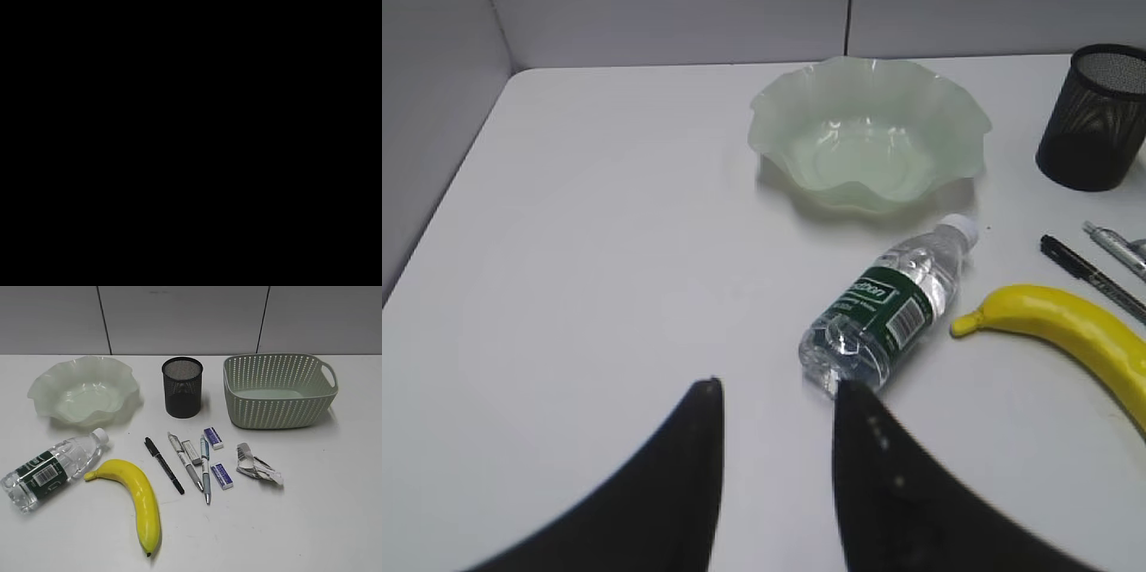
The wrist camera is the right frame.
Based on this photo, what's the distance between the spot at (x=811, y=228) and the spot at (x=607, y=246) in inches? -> approximately 6.9in
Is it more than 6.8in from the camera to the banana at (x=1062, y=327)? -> yes
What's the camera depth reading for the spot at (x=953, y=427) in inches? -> approximately 14.9in
